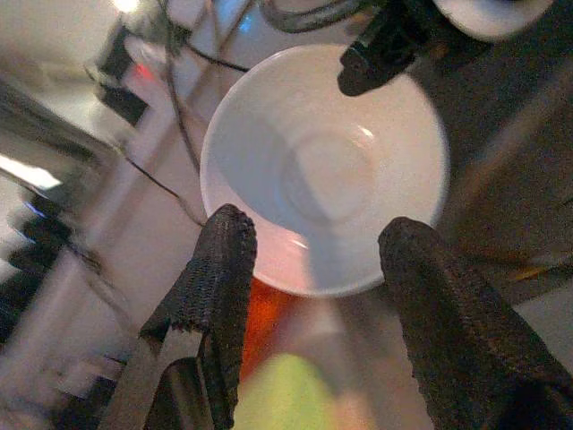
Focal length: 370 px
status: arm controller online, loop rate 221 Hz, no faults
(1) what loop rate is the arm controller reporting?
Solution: It's reporting a loop rate of 221 Hz.
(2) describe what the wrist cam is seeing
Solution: A white bowl sits near dark textured gripper fingers, with blurry orange and yellow-green items below it and cables on a light surface in the background.
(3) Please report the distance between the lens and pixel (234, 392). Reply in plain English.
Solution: About 7.2 cm.
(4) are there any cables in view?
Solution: Yes, a few dark ones.
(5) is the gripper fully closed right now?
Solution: No, its fingers are spread apart.
